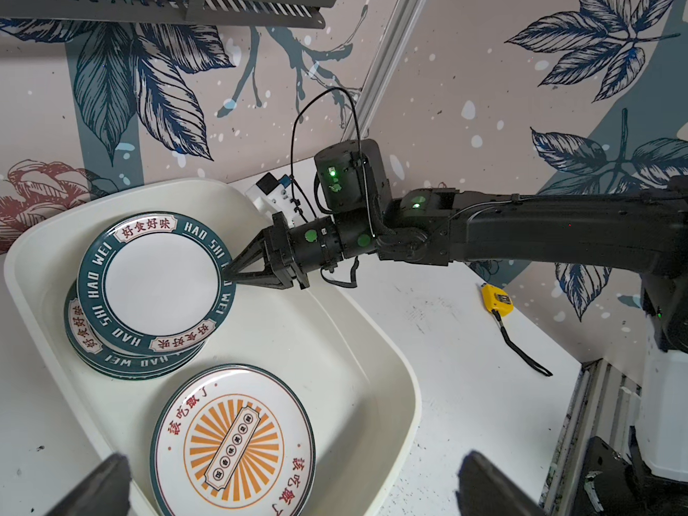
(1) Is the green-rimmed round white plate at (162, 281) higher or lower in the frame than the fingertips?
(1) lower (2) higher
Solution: 2
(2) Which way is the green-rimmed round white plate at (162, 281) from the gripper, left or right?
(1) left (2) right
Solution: 1
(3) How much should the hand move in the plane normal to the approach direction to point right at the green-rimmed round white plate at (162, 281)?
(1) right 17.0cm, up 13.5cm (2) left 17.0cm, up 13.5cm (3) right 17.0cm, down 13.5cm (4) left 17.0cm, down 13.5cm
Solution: 4
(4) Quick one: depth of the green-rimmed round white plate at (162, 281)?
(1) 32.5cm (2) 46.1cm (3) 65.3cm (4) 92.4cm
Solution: 2
